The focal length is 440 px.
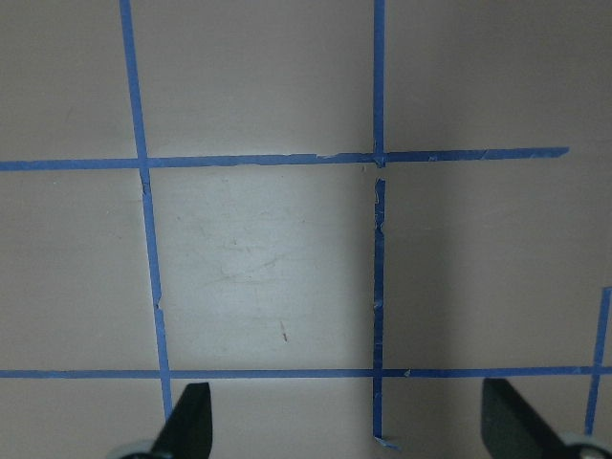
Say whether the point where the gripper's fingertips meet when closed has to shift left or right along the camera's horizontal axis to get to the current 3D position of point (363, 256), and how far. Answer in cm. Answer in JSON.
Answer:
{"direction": "right", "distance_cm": 4.5}

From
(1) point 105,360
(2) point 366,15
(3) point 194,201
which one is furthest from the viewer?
(1) point 105,360

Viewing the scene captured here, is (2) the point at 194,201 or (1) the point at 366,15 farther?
(2) the point at 194,201

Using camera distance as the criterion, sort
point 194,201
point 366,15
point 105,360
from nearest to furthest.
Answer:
1. point 366,15
2. point 194,201
3. point 105,360

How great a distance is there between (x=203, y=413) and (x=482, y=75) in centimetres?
40.3

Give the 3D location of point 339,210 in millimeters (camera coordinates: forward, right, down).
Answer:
(455, 31, -18)

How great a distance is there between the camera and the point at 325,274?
47.2cm

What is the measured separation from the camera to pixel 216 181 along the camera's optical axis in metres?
0.452

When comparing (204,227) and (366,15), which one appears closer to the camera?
(366,15)

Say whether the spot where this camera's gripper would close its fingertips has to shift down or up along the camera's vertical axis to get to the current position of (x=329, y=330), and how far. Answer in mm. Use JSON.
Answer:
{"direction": "down", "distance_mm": 53}

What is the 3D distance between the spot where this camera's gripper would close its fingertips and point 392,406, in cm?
38.3

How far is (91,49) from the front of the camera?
16.77 inches

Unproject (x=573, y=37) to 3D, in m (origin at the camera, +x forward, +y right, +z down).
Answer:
(0.412, 0.246, -0.179)

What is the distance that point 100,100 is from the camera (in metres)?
0.437

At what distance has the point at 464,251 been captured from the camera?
1.514 feet

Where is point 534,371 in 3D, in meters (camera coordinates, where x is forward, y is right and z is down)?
(0.491, 0.249, 0.159)

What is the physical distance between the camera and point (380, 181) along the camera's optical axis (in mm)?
447

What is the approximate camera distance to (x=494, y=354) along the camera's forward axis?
19.19 inches

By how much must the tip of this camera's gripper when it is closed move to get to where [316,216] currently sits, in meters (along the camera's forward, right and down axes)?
(0.297, -0.006, -0.071)

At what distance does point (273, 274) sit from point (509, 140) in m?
0.275

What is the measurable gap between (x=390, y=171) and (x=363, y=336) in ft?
0.597

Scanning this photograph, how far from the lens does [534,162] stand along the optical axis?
43.9cm

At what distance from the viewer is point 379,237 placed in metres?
0.461

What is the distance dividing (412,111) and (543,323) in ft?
0.884

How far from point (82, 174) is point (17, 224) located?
9.3 cm

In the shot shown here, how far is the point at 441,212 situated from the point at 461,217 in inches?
0.84
